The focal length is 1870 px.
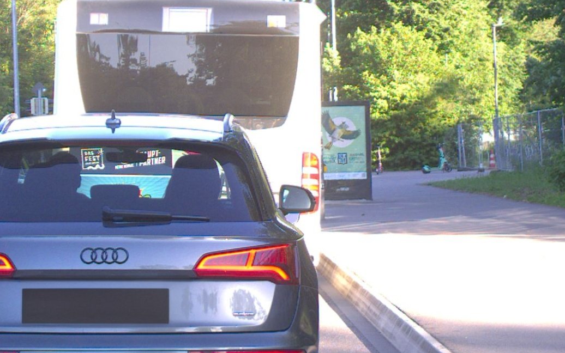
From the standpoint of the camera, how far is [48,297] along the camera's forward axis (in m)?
7.44

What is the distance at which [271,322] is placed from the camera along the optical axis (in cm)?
775

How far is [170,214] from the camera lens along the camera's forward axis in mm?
7784

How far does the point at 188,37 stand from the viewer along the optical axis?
1717 centimetres

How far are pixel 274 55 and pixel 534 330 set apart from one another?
191 inches

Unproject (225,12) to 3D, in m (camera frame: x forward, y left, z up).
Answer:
(17.25, 0.52, 1.50)

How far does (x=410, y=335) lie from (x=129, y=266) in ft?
21.8

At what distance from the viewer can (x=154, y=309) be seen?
25.2 ft

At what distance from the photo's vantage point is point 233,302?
25.5ft

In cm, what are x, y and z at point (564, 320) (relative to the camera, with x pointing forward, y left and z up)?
(1387, -208, -105)

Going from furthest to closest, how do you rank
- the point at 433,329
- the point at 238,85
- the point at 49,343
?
the point at 238,85 → the point at 433,329 → the point at 49,343

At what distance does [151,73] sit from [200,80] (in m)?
0.46

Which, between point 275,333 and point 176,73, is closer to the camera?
point 275,333

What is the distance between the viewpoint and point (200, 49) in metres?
17.2

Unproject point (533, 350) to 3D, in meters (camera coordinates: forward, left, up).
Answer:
(12.08, -1.60, -1.11)

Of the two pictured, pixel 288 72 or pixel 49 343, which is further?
pixel 288 72

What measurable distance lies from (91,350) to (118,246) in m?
0.44

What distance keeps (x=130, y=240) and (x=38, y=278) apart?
409mm

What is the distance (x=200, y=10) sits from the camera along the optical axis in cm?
1722

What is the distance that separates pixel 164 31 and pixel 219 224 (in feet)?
31.1

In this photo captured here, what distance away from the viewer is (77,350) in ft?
25.2

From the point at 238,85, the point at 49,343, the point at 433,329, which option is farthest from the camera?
the point at 238,85

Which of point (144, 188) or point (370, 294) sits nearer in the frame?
point (144, 188)
